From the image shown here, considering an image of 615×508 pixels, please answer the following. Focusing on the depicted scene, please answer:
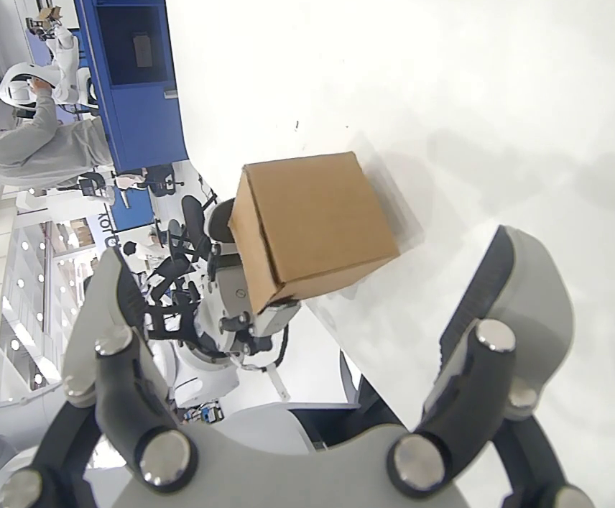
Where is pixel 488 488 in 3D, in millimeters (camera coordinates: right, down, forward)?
(128, 165, 253)

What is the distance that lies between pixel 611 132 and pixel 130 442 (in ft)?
0.630

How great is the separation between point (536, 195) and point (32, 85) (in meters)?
2.178

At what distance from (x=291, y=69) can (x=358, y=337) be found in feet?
0.849

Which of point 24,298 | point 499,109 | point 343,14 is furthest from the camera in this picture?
point 24,298

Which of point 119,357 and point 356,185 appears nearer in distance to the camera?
point 119,357

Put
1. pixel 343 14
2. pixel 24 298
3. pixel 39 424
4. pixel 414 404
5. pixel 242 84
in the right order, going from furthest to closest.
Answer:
1. pixel 24 298
2. pixel 39 424
3. pixel 242 84
4. pixel 414 404
5. pixel 343 14

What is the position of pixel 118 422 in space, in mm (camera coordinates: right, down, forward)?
(-36, 33, 66)

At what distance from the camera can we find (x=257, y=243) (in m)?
0.217

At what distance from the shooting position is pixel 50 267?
4953 mm

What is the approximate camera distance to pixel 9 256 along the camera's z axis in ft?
15.702

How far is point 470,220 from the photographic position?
0.204 metres

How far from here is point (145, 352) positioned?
0.265 feet

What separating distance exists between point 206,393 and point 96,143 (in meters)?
1.577

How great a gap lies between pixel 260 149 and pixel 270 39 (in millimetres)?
120

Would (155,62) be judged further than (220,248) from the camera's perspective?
Yes

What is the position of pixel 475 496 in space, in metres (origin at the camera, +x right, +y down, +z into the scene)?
(0.126, 0.180, 0.267)

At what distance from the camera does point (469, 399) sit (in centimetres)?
6.5

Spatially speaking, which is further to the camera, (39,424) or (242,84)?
(39,424)

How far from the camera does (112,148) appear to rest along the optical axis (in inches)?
47.24

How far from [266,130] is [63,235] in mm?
5950

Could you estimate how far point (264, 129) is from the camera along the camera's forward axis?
0.384 meters

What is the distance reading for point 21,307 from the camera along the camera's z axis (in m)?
4.800
